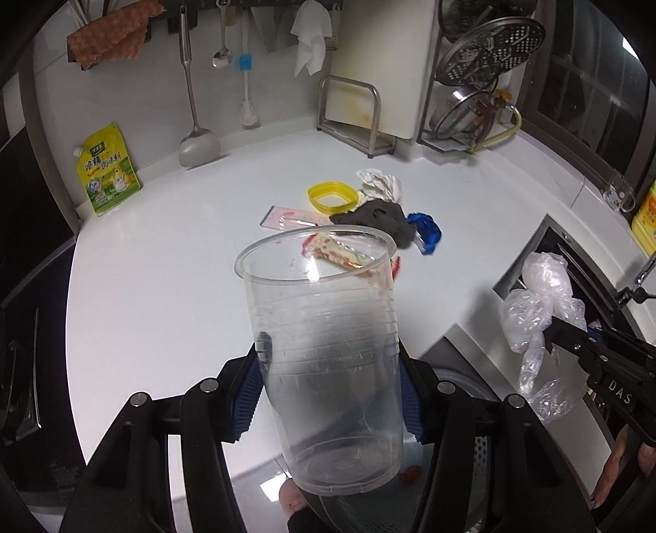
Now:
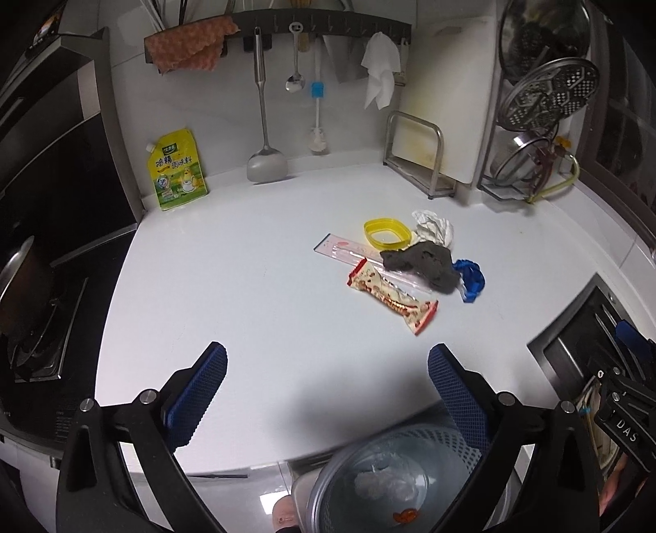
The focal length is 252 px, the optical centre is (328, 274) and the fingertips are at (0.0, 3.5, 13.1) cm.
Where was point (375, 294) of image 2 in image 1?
[334, 260]
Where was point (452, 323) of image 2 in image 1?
[415, 277]
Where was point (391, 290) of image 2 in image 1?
[349, 253]
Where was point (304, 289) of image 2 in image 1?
[258, 268]
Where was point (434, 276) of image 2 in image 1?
[390, 232]
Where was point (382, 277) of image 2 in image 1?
[337, 242]
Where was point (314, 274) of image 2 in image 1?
[266, 250]
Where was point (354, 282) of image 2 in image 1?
[309, 251]
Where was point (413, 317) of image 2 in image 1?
[376, 277]
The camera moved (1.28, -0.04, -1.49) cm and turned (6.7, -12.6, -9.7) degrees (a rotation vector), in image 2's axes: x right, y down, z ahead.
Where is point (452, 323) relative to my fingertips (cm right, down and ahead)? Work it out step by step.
Match in image 1: (415, 277)
Lens distortion: too large to triangulate
Depth ≈ 29.3 cm
Right of the camera ≈ 16.0 cm
Down from the camera ≈ 6.3 cm
From the fingertips = (right, down, depth) − fingertips = (16.0, 6.3, 29.3) − (0.0, 3.5, 13.1) = (16.0, 2.8, 16.2) cm
Between the fingers? no
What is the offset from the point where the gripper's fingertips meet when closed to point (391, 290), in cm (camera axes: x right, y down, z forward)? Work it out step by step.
Match in image 1: (349, 253)
Lens distortion: too large to triangulate
Depth ≈ 30.7 cm
Right of the camera ≈ 7.9 cm
Down from the camera ≈ 2.0 cm
From the fingertips = (right, down, depth) − fingertips = (7.9, 2.0, 30.7) − (0.0, 3.5, 13.1) = (7.9, -1.5, 17.6) cm
Between the fingers? no
